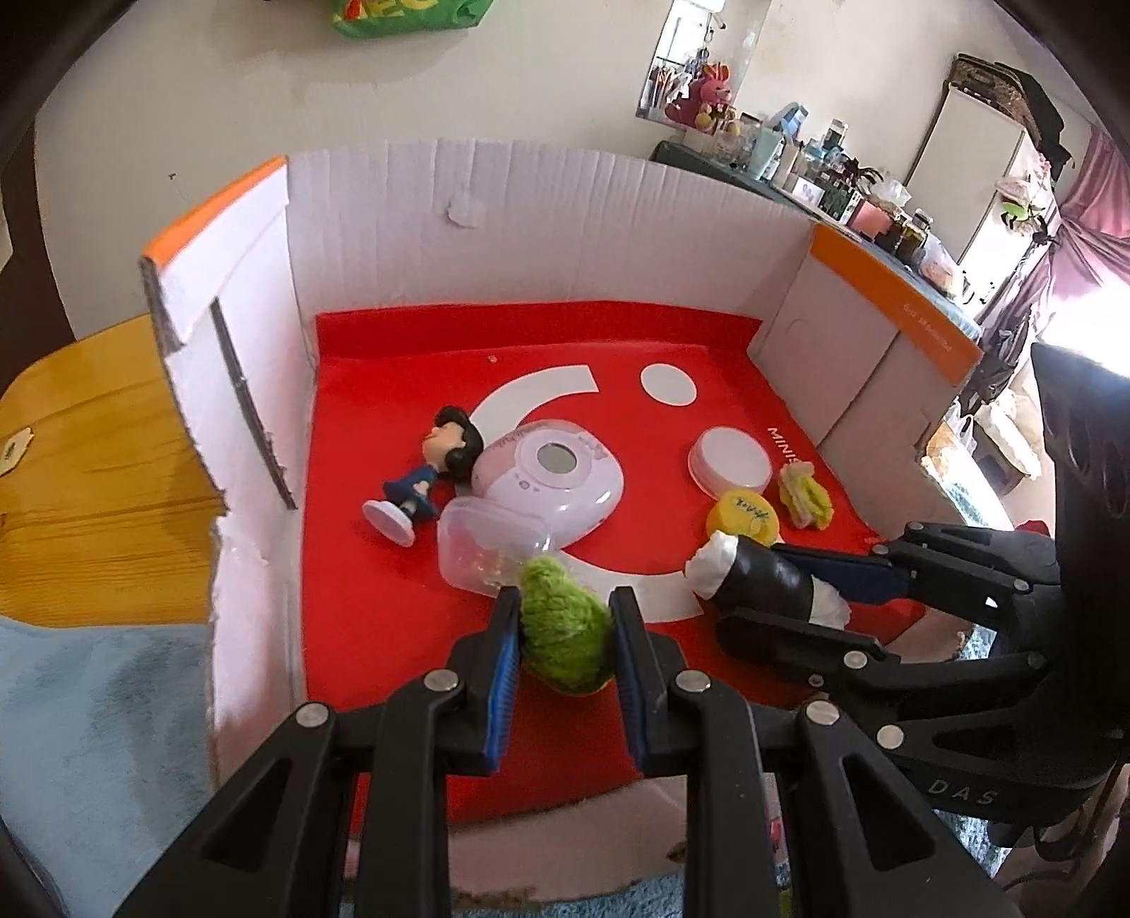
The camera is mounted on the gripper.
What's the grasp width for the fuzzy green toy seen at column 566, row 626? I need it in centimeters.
2.2 cm

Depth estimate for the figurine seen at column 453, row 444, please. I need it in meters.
0.149 m

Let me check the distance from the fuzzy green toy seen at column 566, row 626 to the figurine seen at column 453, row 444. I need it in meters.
0.079 m

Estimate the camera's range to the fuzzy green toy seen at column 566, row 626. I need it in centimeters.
10.0 cm

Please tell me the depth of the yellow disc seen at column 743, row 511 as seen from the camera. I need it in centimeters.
16.4 cm

